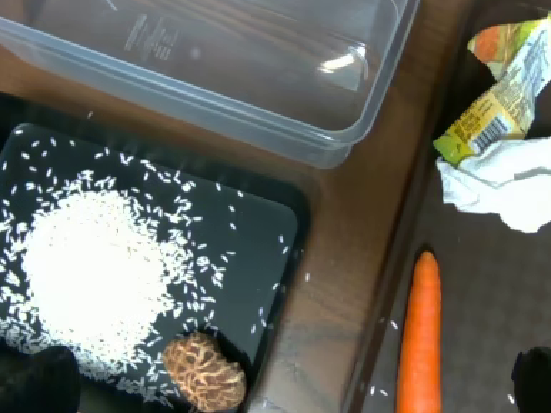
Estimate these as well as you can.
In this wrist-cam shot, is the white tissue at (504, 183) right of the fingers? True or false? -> true
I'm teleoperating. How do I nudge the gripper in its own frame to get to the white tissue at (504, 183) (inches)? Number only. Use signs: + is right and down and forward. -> 5.7, 2.2, 9.1
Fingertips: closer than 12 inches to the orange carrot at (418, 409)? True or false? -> true
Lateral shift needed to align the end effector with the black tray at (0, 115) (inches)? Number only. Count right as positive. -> -9.4
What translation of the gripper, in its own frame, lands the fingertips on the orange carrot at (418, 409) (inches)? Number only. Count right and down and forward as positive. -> 3.1, 7.1, 5.6
